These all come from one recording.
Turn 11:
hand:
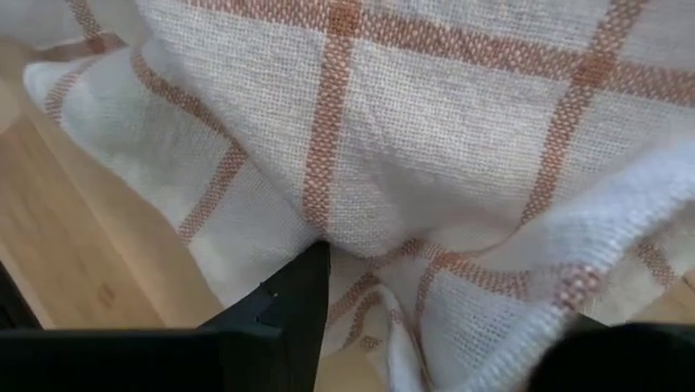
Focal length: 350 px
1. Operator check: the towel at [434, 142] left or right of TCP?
Right.
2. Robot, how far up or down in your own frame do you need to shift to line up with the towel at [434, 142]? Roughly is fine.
Up by 4 cm.
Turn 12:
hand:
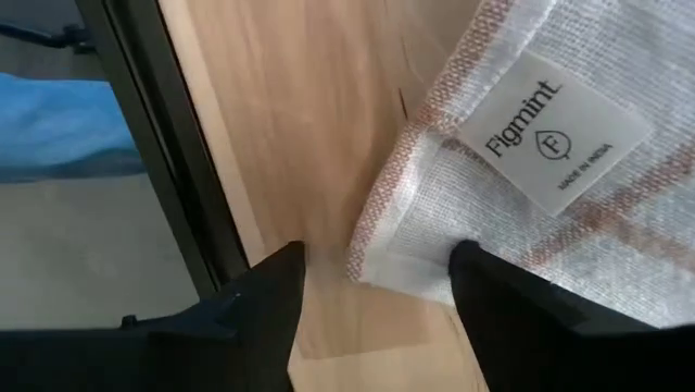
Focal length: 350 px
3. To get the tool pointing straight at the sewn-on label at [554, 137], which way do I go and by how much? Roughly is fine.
Right by 4 cm, then up by 4 cm.
